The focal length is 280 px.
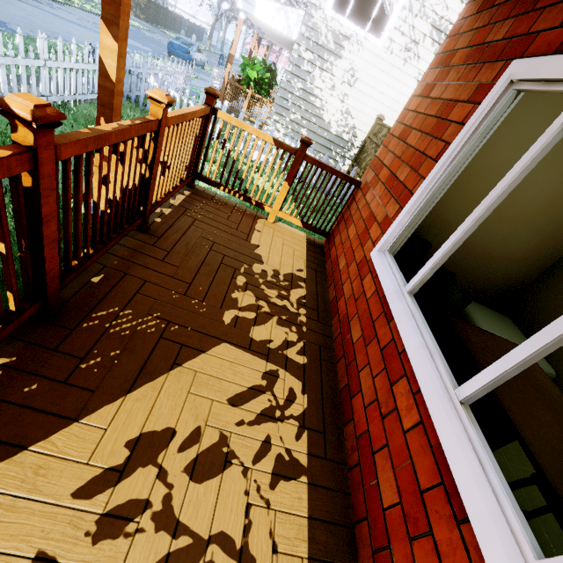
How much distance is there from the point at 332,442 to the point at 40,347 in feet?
5.51

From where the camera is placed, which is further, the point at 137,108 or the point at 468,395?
the point at 137,108

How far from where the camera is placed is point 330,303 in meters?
2.84

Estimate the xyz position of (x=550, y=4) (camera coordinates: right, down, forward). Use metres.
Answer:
(1.46, -1.50, 1.53)

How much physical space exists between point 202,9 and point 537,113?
238ft

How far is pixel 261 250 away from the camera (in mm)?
3072

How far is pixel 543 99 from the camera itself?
2.80 metres

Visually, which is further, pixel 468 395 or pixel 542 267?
pixel 542 267

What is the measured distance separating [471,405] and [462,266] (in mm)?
2873

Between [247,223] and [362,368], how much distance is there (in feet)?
7.30

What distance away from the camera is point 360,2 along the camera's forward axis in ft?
35.5

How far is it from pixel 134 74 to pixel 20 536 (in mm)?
9252

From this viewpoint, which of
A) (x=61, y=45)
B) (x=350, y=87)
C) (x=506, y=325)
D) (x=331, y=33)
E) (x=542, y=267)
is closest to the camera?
(x=506, y=325)

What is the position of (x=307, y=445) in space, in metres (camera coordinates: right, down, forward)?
(0.15, 0.95, 1.63)

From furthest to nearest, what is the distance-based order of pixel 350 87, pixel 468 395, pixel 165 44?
pixel 165 44
pixel 350 87
pixel 468 395

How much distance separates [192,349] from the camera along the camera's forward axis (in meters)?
1.79

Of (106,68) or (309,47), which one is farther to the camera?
(309,47)

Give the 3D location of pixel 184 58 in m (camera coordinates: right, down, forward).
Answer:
(-6.43, -14.74, 18.61)

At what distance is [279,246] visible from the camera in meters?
3.30

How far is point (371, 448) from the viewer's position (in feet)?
4.96

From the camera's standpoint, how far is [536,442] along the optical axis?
122 cm

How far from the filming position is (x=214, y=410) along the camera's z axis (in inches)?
61.4

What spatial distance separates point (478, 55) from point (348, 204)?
173 centimetres
